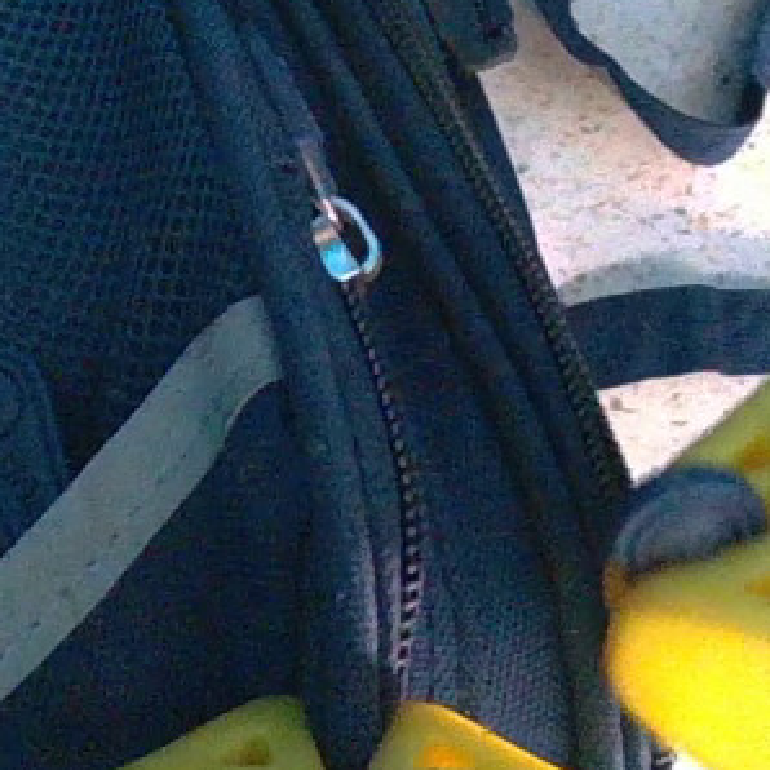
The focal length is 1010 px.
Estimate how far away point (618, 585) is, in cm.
9.5
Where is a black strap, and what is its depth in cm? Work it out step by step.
Position in the image: (655, 332)
Opposite edges: (695, 284), (702, 372)
Apparent size = √((702 − 695)² + (372 − 284)²) = 88 px
Physical size ≈ 2.4 cm
Depth = focal length × physical size ÷ apparent size = 1010 × 2.4 ÷ 88 = 27.5 cm
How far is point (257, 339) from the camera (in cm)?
9.4
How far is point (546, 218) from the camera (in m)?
0.266
